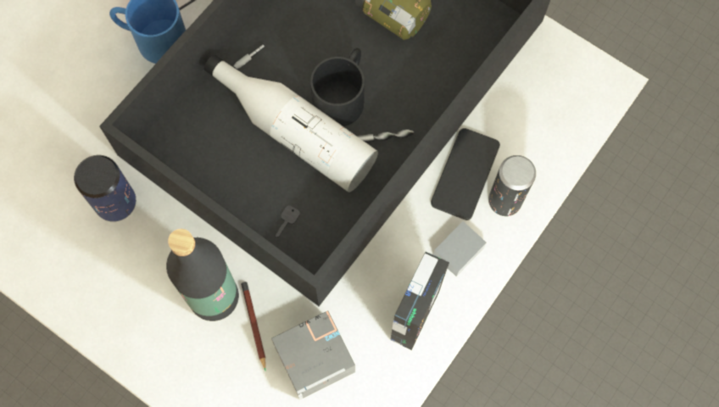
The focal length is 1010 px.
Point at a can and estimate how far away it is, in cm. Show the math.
Location: (105, 187)
Opposite edges: (87, 200), (124, 175)
Span in the image = √((124 - 87)² + (200 - 175)²) = 45 px
True span ≈ 6.3 cm
Depth = focal length × true span / span in the image = 1010 × 6.3 / 45 = 141.4 cm
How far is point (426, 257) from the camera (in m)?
1.345
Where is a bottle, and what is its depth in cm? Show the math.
Location: (298, 125)
Opposite edges: (207, 61), (366, 174)
Span in the image = √((366 - 207)² + (174 - 61)²) = 195 px
True span ≈ 30.8 cm
Depth = focal length × true span / span in the image = 1010 × 30.8 / 195 = 159.5 cm
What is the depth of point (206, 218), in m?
1.516
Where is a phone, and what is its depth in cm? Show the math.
Location: (465, 174)
Opposite edges: (449, 214), (480, 134)
Span in the image = √((480 - 449)² + (214 - 134)²) = 86 px
True span ≈ 14.0 cm
Depth = focal length × true span / span in the image = 1010 × 14.0 / 86 = 164.4 cm
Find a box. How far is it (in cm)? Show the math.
Location: (418, 300)
Opposite edges: (404, 294), (432, 307)
Span in the image = √((432 - 404)² + (307 - 294)²) = 31 px
True span ≈ 4.0 cm
Depth = focal length × true span / span in the image = 1010 × 4.0 / 31 = 130.3 cm
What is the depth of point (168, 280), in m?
1.520
